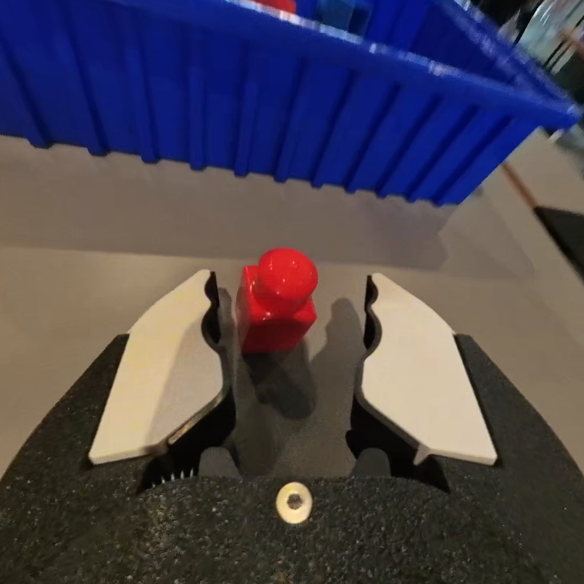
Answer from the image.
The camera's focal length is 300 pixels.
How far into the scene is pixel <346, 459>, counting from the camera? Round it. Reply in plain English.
15 cm from the camera.

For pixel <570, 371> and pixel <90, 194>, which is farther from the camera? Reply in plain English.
Pixel <570, 371> is further away.

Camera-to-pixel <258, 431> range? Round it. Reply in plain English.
Somewhere near 14 cm.

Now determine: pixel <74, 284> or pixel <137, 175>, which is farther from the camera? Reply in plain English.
The more distant is pixel <137, 175>.

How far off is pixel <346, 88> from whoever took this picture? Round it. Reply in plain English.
I'd estimate 19 cm.

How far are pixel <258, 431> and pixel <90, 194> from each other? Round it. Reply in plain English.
~17 cm

